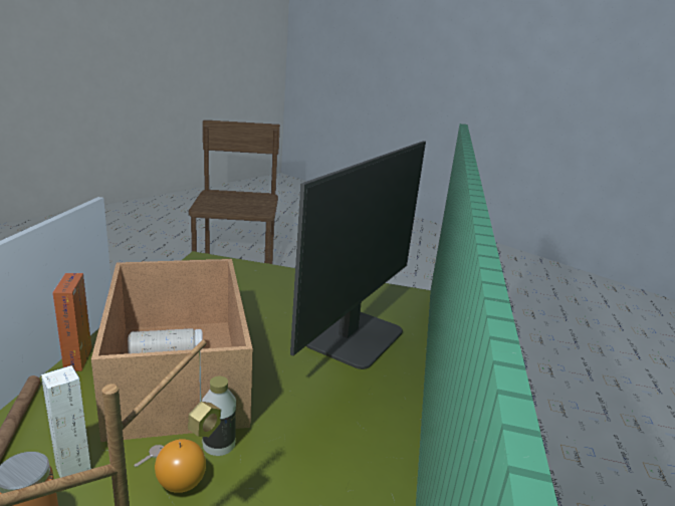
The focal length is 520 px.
Do you think the box at (72, 320) or point (370, 238) is closer to the camera?
=> The box at (72, 320).
Compute the depth of the bottle at (226, 430) in camera coordinates. Answer in centimeters. A rough figure will do.
=> Approximately 86 centimeters.
Depth reading at point (126, 344)? Answer in centimeters. A rough figure will do.
=> Approximately 114 centimeters.
Distance of point (62, 343) from camera < 190 centimeters? Reply YES or NO.
=> YES.
Is the camera closer to point (369, 274) than to the jar at (25, 476)? Reply YES or NO.
=> NO.
